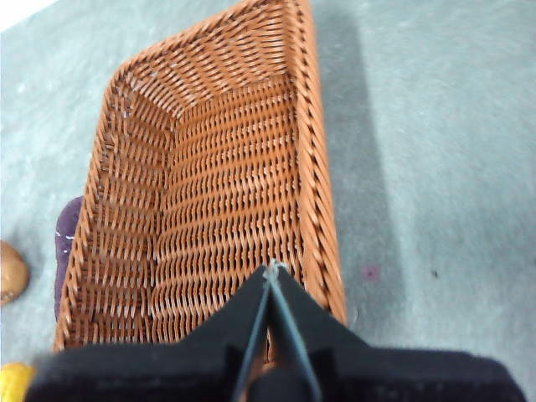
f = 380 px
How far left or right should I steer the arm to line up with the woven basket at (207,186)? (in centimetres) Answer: 5 centimetres left, more or less.
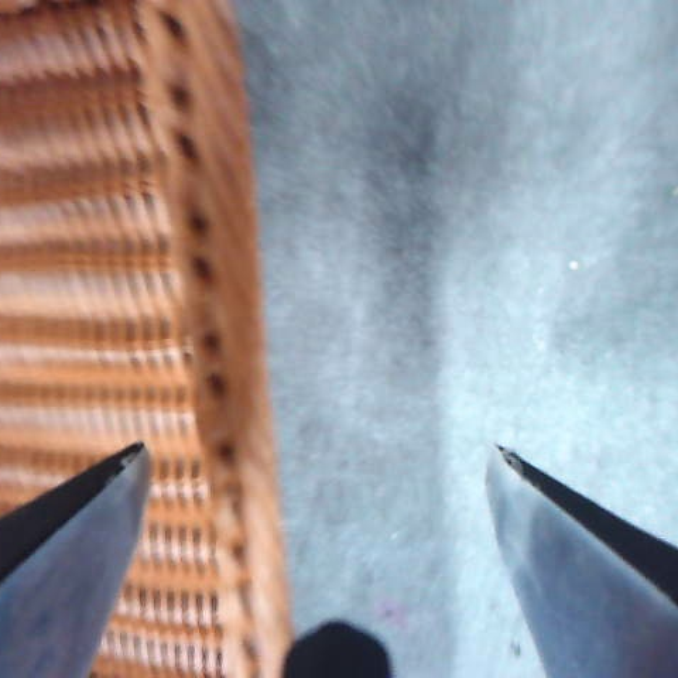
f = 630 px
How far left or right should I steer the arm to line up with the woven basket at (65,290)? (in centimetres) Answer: 7 centimetres left, more or less.
